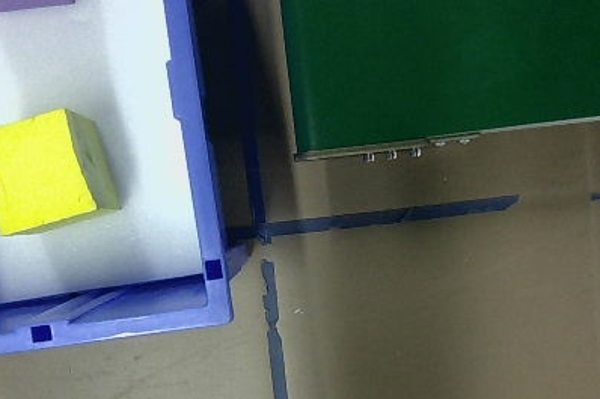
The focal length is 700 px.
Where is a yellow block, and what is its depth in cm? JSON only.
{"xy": [42, 163], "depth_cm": 40.1}
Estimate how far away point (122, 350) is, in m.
0.506
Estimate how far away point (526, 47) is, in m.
0.413
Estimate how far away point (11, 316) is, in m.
0.426
